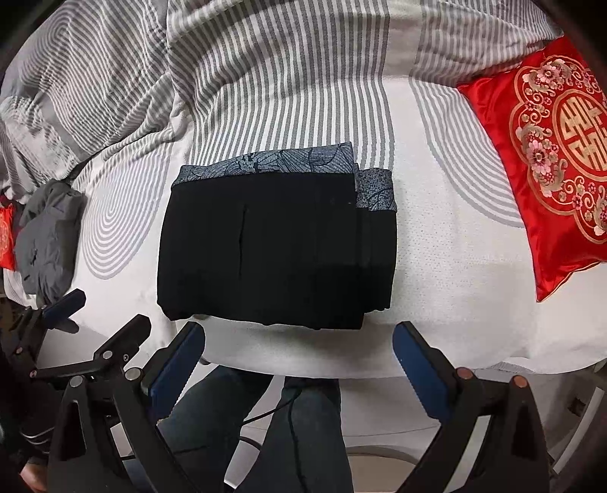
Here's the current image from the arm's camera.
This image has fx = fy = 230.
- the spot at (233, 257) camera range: 0.244 metres
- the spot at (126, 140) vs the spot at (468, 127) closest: the spot at (468, 127)
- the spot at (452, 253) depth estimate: 0.261 metres
